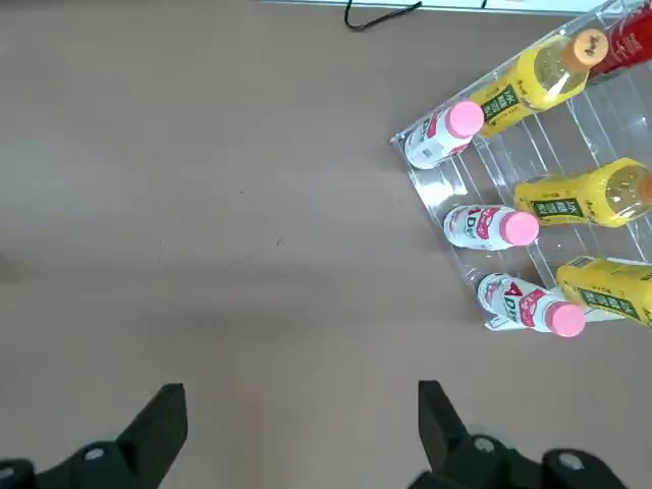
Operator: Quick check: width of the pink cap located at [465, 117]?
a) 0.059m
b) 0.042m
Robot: b)
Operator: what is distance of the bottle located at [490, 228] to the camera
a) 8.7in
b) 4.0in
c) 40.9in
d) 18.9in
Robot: d)
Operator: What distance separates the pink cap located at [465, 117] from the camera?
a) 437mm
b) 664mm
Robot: a)
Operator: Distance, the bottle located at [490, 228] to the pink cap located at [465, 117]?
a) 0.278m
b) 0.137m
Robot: b)
